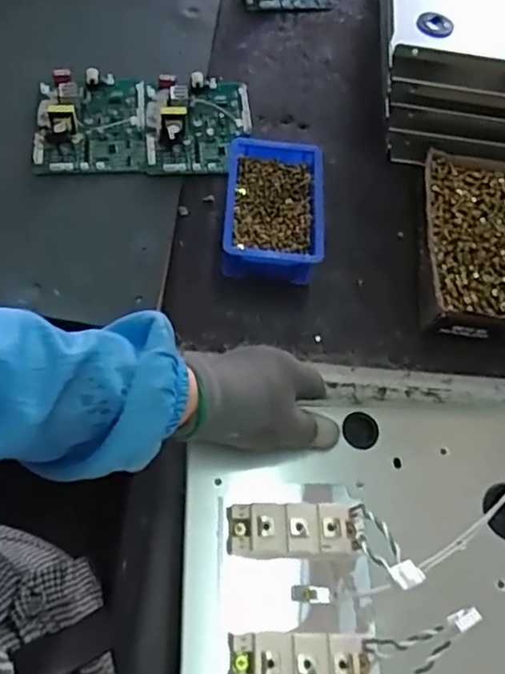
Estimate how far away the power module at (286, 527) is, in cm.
44.0
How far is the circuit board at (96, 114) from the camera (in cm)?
70.5
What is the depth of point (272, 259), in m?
0.613
